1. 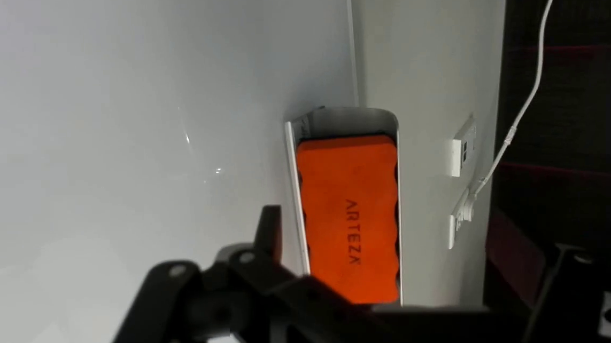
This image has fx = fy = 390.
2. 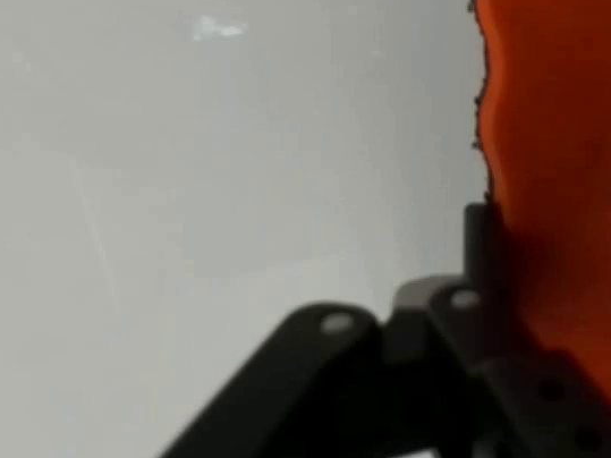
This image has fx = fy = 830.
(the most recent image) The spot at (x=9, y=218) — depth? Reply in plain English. Relative to the camera, the spot at (x=9, y=218) sits at a depth of 0.220 m.
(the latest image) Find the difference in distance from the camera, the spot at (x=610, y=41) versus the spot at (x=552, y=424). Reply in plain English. With the spot at (x=552, y=424) set to zero depth, the spot at (x=610, y=41) sits at 0.047 m.
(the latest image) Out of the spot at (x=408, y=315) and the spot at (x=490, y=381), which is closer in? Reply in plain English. Of the spot at (x=490, y=381) and the spot at (x=408, y=315), the one nearer the lens is the spot at (x=490, y=381).
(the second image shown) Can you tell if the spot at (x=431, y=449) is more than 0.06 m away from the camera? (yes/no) Yes.
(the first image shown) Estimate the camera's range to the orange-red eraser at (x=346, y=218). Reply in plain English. In camera coordinates, the orange-red eraser at (x=346, y=218) has a depth of 0.230 m.
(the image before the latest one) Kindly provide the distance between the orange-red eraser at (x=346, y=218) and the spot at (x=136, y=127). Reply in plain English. A string stretched from the orange-red eraser at (x=346, y=218) to the spot at (x=136, y=127) would measure 0.124 m.
